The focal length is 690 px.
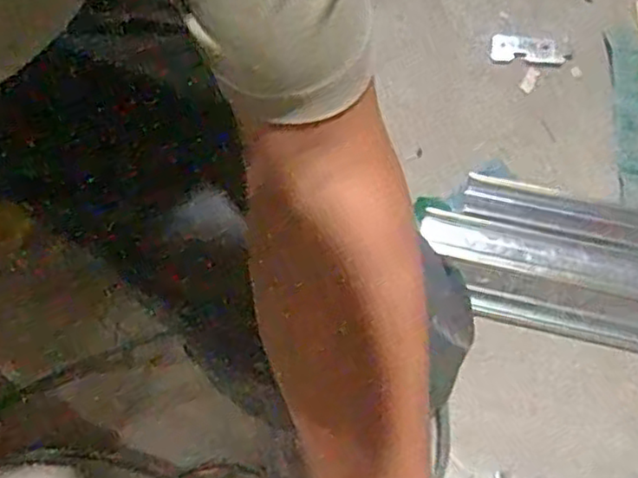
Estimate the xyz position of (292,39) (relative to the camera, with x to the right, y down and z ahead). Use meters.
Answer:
(-0.010, -0.078, 0.267)

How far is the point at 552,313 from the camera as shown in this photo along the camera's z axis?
71.9 centimetres

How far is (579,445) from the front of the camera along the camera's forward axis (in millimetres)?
666

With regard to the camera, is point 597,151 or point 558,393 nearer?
point 558,393

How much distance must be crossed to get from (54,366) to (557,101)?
0.639 metres

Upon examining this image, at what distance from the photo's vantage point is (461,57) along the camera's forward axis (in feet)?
2.723

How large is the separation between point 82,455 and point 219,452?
0.137 m

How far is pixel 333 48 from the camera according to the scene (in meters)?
0.280

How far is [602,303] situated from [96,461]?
540 millimetres

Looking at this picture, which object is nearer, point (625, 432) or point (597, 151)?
point (625, 432)

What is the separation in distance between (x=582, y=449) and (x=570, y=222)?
243mm

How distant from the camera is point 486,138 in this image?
0.788 m

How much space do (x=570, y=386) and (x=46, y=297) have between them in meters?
0.547

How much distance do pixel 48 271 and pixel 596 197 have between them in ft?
1.979

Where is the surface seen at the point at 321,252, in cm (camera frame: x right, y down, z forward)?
(0.1, 0.6, 31.9)

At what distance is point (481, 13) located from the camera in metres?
0.854

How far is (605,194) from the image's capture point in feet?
2.525

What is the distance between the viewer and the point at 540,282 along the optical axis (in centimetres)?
73.0

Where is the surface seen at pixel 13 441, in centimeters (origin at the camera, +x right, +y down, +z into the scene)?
(-30.0, 19.9, 69.4)

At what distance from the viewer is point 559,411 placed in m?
0.679

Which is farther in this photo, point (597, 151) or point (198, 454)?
point (597, 151)
